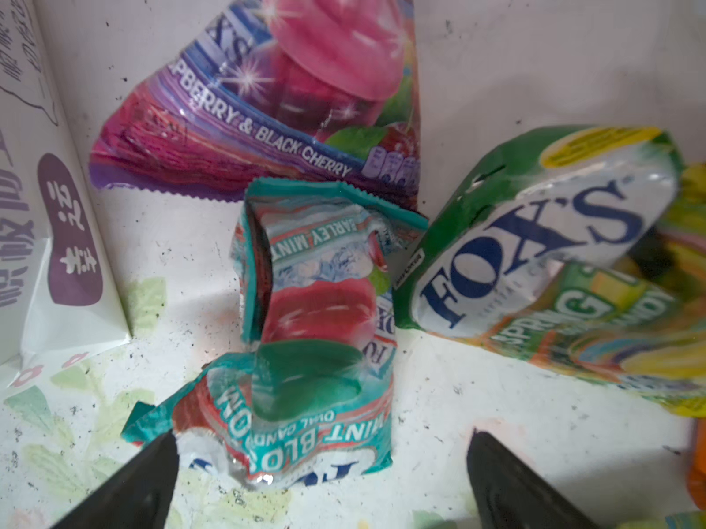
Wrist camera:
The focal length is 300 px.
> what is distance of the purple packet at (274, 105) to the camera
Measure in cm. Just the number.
9.1
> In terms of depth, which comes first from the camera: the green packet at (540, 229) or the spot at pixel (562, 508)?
spot at pixel (562, 508)
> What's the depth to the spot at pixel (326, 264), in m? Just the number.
0.102
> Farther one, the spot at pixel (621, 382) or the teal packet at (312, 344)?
spot at pixel (621, 382)
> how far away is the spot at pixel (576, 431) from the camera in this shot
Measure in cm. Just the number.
16.0
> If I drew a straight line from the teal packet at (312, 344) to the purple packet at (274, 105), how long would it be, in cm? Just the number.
7.1
